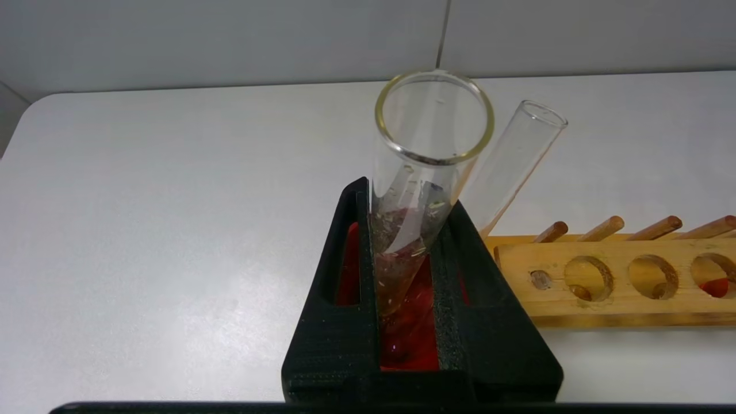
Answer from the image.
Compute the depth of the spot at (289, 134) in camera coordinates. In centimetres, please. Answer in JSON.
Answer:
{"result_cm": 32.7}
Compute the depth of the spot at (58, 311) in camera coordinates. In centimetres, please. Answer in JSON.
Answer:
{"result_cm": 27.5}
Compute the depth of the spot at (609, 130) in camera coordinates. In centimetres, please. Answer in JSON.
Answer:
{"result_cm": 31.0}
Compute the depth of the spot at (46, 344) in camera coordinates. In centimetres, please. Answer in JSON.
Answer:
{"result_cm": 26.6}
